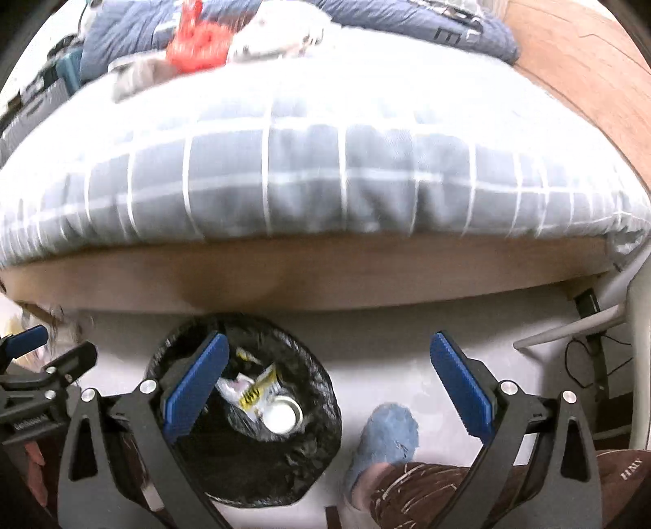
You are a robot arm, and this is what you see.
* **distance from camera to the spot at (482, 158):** 145 millimetres
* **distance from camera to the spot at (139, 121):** 123 millimetres
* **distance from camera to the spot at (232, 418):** 443 millimetres
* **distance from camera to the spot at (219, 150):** 126 millimetres
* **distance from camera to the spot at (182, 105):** 129 millimetres
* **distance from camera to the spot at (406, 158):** 140 millimetres
